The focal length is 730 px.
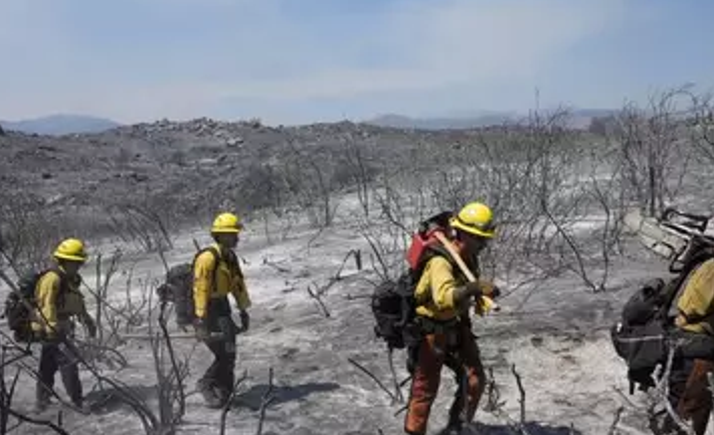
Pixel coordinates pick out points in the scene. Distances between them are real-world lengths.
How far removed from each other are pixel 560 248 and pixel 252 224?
9.31 m

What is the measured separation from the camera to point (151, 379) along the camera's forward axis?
695 centimetres

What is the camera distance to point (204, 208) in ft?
69.7

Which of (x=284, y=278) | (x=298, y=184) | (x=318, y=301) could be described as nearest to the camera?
(x=318, y=301)

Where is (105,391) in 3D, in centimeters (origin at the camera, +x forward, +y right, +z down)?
(620, -219, 151)

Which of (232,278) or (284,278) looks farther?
(284,278)

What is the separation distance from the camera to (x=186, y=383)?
6938 mm

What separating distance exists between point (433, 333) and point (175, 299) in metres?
3.30

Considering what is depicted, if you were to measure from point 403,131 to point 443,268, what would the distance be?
34.2 m

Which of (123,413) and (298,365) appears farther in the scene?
(298,365)

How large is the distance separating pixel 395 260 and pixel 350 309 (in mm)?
2327

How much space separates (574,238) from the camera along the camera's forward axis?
12.3 metres

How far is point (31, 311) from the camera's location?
5.66 meters

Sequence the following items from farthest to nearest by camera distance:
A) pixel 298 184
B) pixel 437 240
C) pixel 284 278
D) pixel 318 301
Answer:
pixel 298 184, pixel 284 278, pixel 318 301, pixel 437 240

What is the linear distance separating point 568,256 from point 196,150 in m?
25.3

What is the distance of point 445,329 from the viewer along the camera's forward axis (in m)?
4.55

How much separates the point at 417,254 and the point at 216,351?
84.7 inches

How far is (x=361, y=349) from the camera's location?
7.36 metres

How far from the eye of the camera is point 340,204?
775 inches

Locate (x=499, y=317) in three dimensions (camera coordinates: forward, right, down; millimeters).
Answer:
(8177, 1595, 1124)

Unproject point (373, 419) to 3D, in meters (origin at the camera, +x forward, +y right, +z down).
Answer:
(5.54, 0.12, 1.56)

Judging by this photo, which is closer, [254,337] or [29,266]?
[254,337]

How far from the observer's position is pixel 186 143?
117 ft
